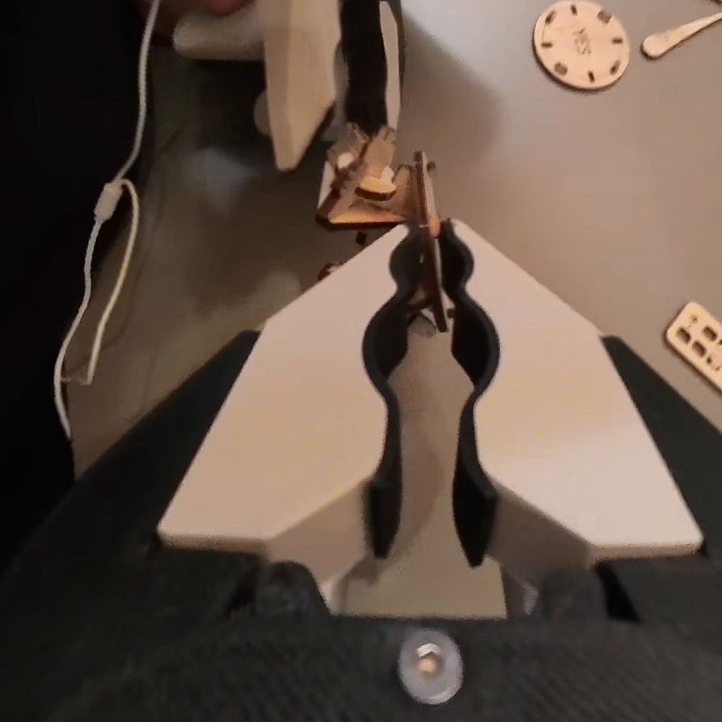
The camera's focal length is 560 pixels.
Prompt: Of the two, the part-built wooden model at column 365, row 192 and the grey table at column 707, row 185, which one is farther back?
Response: The grey table.

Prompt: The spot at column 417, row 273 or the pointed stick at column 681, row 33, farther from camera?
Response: The pointed stick at column 681, row 33.

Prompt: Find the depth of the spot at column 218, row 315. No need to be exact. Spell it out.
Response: Twenty-five centimetres.

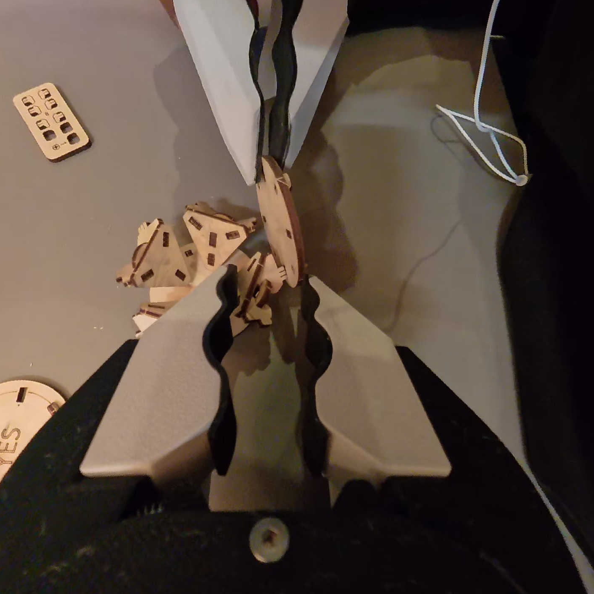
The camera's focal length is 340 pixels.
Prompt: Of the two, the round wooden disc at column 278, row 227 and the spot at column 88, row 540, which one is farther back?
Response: The round wooden disc at column 278, row 227.

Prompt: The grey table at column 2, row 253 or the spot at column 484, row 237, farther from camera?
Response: The spot at column 484, row 237.

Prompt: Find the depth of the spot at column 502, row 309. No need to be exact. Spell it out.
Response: Eighteen centimetres.

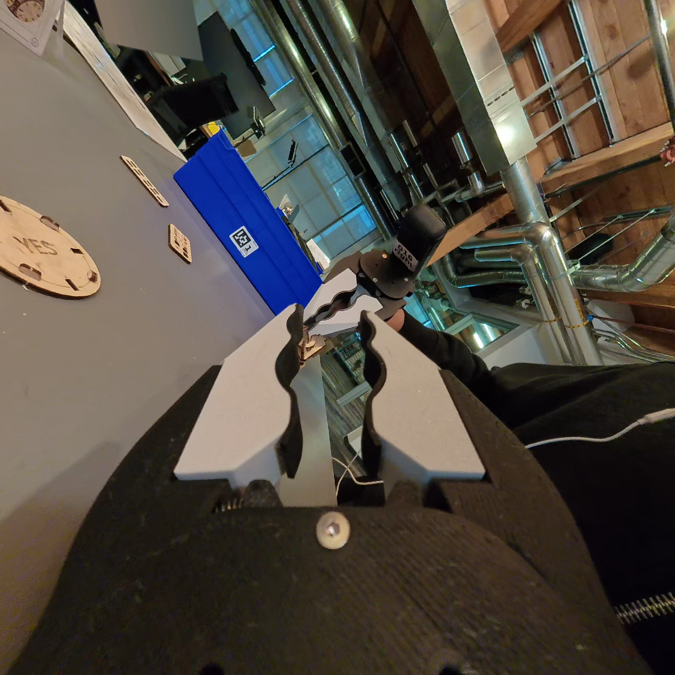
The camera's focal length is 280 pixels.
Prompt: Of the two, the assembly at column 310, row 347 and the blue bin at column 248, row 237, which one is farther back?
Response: The blue bin.

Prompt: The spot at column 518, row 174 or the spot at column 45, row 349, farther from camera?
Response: The spot at column 518, row 174.

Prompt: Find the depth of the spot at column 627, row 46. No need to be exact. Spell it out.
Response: One hundred ninety-seven centimetres.

